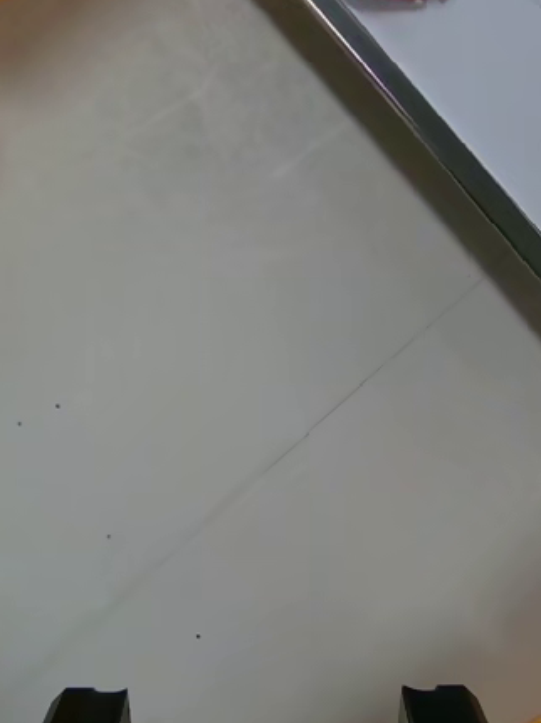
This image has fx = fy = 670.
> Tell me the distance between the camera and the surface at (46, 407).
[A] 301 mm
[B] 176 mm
A
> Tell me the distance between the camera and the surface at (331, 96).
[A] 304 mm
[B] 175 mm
A
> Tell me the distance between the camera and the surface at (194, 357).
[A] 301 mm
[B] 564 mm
A
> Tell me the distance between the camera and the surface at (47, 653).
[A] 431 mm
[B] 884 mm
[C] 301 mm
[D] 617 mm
C
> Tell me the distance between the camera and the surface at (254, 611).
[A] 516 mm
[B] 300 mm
B
